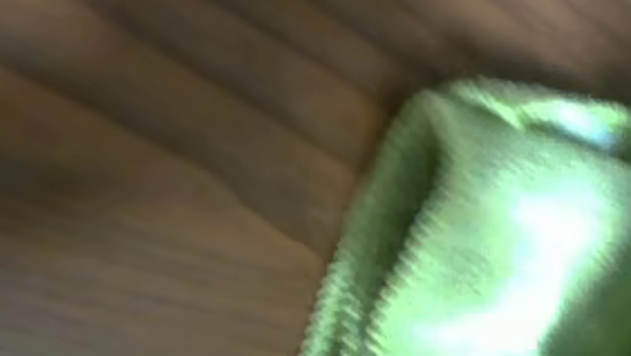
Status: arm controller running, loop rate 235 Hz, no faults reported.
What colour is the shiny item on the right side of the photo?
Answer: The shiny item is light green.
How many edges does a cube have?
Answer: Twelve edges
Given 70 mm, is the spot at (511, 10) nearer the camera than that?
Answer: No.
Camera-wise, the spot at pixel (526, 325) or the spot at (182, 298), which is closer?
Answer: spot at (182, 298)
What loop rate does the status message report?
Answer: The reported loop rate is 235 Hz.
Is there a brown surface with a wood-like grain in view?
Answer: Yes, a brown surface with a wood-like grain is in view.
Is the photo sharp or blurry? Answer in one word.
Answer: Blurry
